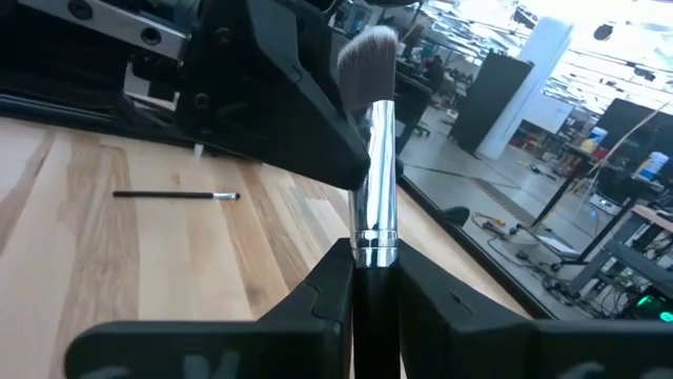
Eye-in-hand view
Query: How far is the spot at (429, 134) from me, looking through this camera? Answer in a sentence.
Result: The depth is 5.6 meters.
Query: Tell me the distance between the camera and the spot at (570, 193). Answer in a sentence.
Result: The depth is 3.6 meters.
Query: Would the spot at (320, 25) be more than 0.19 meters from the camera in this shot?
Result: no
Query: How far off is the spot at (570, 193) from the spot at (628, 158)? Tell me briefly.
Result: Looks like 0.8 meters.
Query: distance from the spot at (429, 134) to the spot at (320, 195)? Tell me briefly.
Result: Just about 5.4 meters.
